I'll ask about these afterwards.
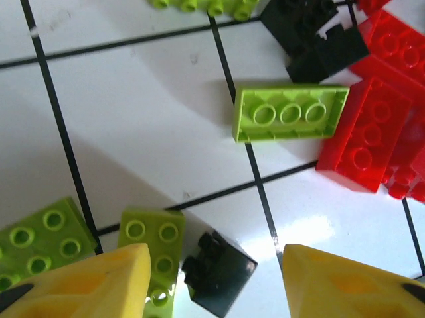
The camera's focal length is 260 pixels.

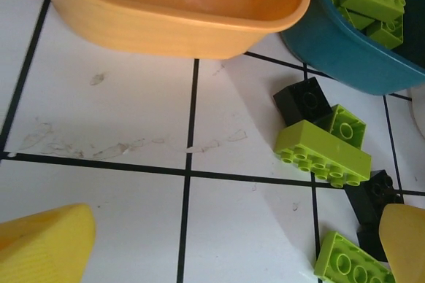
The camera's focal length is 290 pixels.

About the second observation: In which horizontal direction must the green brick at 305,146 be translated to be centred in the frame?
left

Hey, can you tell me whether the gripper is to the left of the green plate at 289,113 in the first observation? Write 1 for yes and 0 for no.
1

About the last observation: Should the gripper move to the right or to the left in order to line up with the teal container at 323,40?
right

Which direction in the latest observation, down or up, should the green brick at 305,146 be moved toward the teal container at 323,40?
up

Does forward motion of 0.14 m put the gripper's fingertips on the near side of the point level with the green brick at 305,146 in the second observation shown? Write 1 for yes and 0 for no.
0

